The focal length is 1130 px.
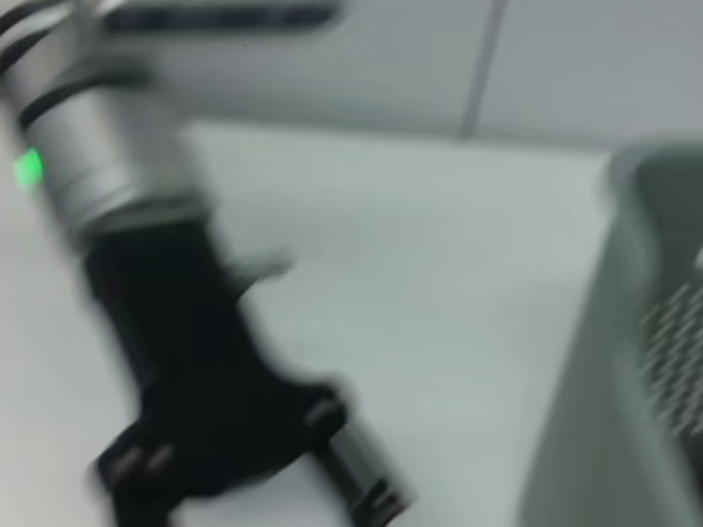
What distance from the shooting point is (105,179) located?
1.214 ft

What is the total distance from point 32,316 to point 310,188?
190 mm

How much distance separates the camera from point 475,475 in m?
0.523

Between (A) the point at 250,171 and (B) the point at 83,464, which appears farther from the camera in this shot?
(A) the point at 250,171

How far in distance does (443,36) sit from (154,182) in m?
0.402

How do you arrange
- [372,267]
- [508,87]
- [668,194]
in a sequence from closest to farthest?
[668,194], [372,267], [508,87]

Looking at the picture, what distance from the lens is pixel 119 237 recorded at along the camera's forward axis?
36.7cm

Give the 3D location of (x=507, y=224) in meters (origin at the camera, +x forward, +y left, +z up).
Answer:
(0.686, -0.094, 0.024)

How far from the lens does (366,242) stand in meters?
0.649

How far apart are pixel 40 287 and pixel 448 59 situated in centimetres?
31.4

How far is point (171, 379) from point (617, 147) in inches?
20.15

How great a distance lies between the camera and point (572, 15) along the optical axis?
2.398 feet

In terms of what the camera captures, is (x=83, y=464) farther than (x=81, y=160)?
Yes

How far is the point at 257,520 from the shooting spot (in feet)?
1.599

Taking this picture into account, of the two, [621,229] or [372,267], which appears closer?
[621,229]

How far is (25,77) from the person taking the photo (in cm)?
38.2

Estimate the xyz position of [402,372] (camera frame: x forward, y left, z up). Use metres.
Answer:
(0.570, -0.025, -0.055)

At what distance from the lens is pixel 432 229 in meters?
0.668

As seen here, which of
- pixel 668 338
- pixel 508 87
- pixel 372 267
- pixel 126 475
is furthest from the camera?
pixel 508 87

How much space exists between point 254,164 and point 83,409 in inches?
8.72

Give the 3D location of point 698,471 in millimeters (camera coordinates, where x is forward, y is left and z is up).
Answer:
(553, -170, -102)

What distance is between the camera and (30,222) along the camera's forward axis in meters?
0.620

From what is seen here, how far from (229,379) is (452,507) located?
176mm
